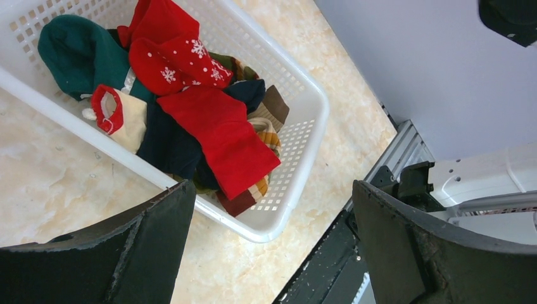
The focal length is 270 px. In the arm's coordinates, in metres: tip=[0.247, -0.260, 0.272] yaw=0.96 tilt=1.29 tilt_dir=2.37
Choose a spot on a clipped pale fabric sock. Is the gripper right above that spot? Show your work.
Clipped pale fabric sock: at (120, 110)
Spot straight below the gripper: (173, 230)
Error right in the picture ~ -0.088 m
Error up in the picture ~ 0.108 m
Picture right, in the arm's axes = (cos(yaw), sin(yaw)) = (cos(0.96), sin(0.96)) = (0.574, 0.819)
Picture up, in the arm's axes = (-sin(yaw), cos(yaw)) = (-0.819, 0.574)
Move = error right * picture right + error up * picture up = -0.088 * (0.574, 0.819) + 0.108 * (-0.819, 0.574) = (-0.139, -0.010) m
Target = tip + move = (0.247, -0.260) + (-0.139, -0.010) = (0.108, -0.270) m
Length of the move = sqrt((-0.139)**2 + (-0.010)**2) = 0.139 m
Lined up (within 0.02 m)? 0.139 >= 0.02, so no
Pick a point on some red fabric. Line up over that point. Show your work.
Red fabric: at (204, 110)
Spot straight below the gripper: (173, 230)
Error right in the picture ~ 0.001 m
Error up in the picture ~ 0.136 m
Picture right, in the arm's axes = (cos(yaw), sin(yaw)) = (cos(0.96), sin(0.96)) = (0.574, 0.819)
Picture up, in the arm's axes = (-sin(yaw), cos(yaw)) = (-0.819, 0.574)
Move = error right * picture right + error up * picture up = 0.001 * (0.574, 0.819) + 0.136 * (-0.819, 0.574) = (-0.111, 0.079) m
Target = tip + move = (0.247, -0.260) + (-0.111, 0.079) = (0.136, -0.181) m
Length of the move = sqrt((-0.111)**2 + 0.079**2) = 0.136 m
Lined up to begin with (within 0.02 m)? 0.136 >= 0.02, so no
